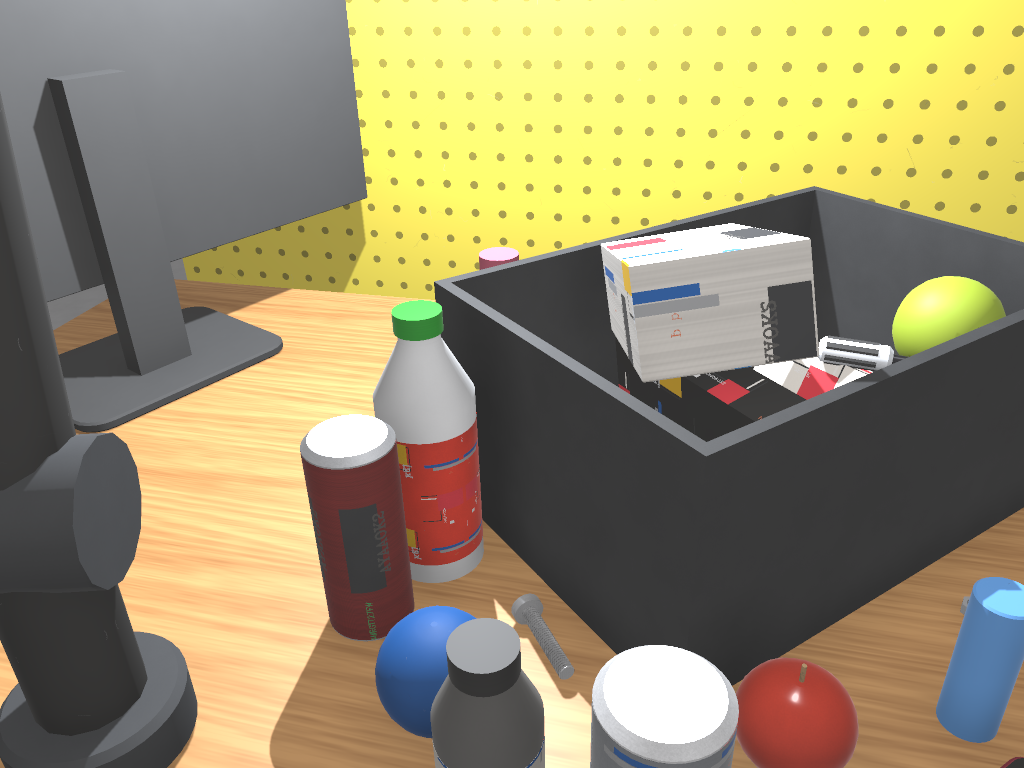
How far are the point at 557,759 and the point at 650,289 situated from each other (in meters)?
0.251

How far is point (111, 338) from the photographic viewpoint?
887mm

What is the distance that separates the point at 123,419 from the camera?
2.454 ft

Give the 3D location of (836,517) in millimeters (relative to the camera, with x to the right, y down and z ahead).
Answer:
(179, 74, 465)

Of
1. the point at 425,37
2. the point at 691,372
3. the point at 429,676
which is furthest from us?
the point at 425,37

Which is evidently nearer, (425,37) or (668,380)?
(668,380)

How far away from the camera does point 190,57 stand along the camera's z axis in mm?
787

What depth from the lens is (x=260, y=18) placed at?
832 mm

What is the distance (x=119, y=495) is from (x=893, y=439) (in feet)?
1.317

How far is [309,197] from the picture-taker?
0.940m

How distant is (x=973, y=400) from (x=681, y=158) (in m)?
0.504

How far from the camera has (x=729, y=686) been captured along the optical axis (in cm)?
31.2

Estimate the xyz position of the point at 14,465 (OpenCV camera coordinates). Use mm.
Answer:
(-209, 34, 354)

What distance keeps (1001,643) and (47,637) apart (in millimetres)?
450

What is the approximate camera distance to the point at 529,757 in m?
0.348

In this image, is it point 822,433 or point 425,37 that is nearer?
point 822,433

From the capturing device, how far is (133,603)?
1.802ft
